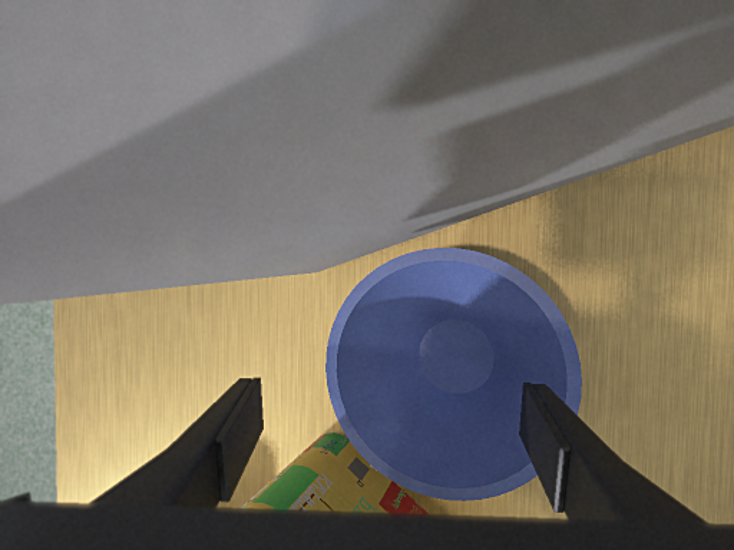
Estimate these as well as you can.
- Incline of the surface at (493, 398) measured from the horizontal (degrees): 48
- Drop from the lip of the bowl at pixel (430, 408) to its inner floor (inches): 1.1
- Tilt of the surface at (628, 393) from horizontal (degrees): 0
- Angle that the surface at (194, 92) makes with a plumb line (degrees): 90
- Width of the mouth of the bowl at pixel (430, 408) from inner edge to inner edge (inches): 2.9
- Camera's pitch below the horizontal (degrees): 72
